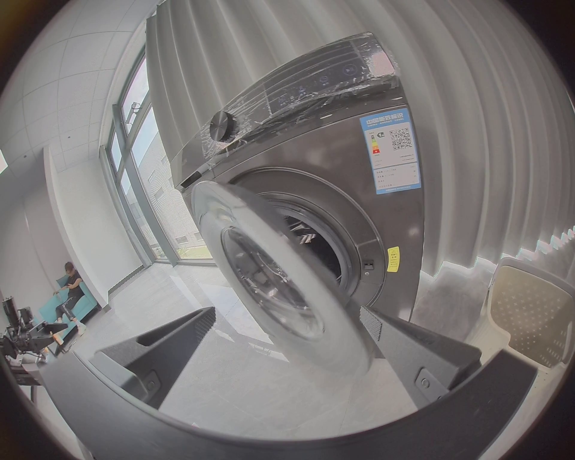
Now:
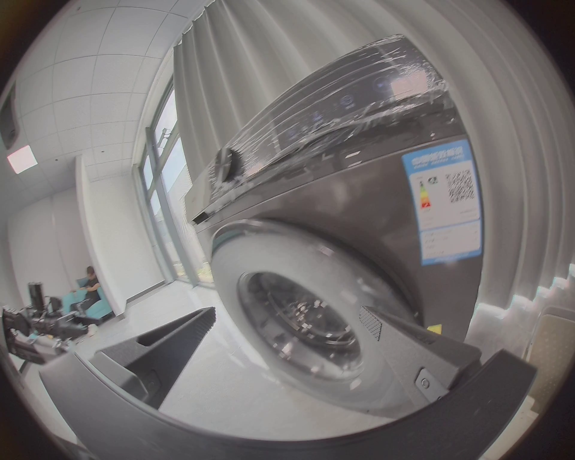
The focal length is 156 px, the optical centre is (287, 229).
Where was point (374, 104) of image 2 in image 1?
[342, 83]
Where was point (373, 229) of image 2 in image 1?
[341, 169]
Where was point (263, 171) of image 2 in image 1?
[256, 130]
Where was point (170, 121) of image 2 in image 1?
[140, 94]
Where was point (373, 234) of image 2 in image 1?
[341, 173]
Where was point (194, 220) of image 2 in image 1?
[183, 183]
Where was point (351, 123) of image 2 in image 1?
[326, 95]
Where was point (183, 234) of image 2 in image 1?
[158, 212]
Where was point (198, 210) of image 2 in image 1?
[189, 171]
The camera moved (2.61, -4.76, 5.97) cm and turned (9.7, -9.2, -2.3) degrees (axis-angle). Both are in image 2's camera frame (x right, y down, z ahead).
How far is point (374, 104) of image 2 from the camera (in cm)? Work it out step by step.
Same point in image 1: (342, 83)
Lens distortion: too large to triangulate
Estimated depth: about 10.1 cm
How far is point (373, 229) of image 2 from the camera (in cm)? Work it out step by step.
Same point in image 1: (341, 169)
Lens distortion: too large to triangulate
Estimated depth: about 14.7 cm
